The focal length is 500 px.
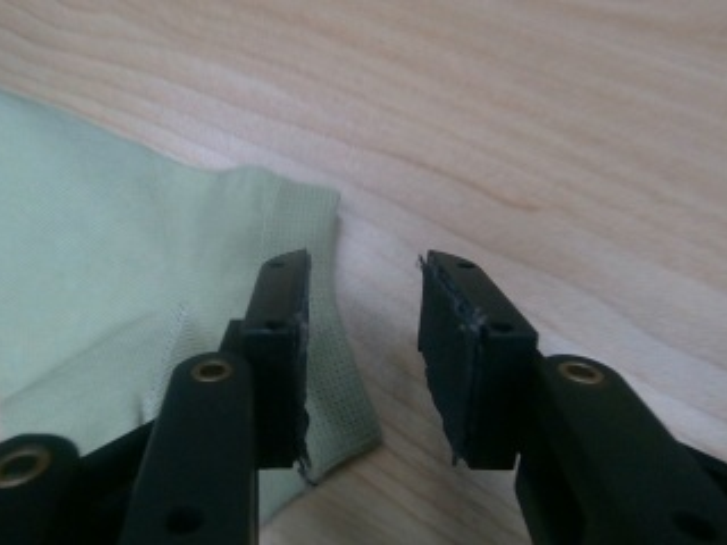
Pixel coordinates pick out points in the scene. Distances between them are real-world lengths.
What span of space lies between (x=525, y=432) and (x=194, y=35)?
0.154 metres

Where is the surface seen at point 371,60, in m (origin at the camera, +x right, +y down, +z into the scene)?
(0.002, -0.067, 0.156)

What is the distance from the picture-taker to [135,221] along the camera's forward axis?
0.115 m

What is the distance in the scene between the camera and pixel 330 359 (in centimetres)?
10.3

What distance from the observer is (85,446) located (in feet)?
0.295

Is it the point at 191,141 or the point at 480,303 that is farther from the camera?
the point at 191,141

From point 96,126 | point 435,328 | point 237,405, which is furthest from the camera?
point 96,126

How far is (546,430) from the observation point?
66 millimetres

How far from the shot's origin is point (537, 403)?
0.070 metres

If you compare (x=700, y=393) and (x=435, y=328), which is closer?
(x=435, y=328)

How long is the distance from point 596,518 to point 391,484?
0.209ft

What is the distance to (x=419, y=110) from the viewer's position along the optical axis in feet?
0.490

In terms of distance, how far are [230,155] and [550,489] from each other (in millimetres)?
116

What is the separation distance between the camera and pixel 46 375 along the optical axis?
9.7 cm

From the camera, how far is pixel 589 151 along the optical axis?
5.76 inches

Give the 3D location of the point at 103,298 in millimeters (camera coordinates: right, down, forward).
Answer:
(-58, 6, 105)

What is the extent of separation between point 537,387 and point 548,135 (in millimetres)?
99
